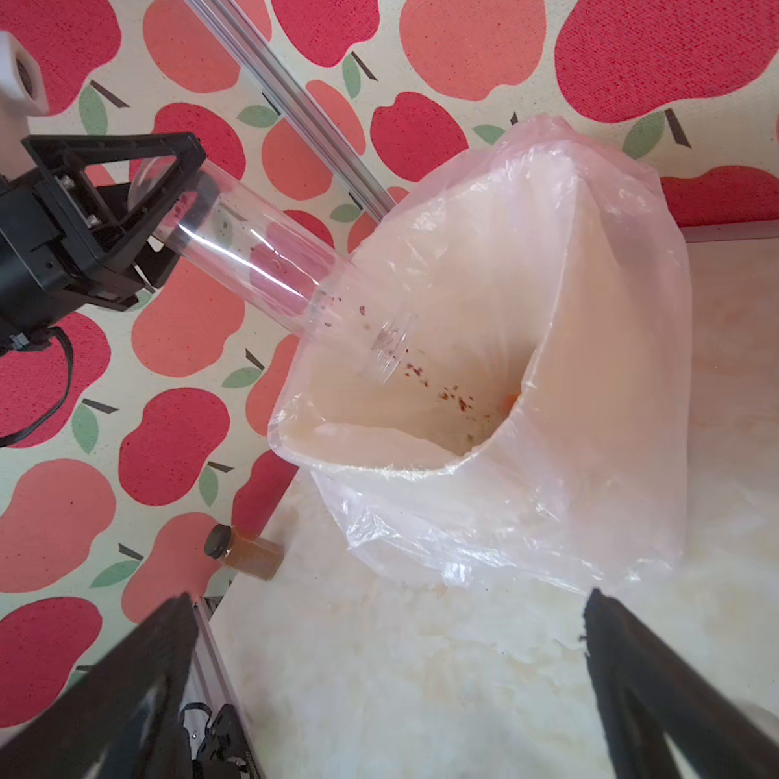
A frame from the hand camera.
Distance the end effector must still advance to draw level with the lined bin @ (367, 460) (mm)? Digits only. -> 127
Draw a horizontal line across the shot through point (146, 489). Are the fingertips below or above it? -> Below.
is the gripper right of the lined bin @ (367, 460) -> Yes.
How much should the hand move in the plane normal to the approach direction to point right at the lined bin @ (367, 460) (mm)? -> left by 12 / down by 53
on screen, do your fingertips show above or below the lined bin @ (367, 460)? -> Below.
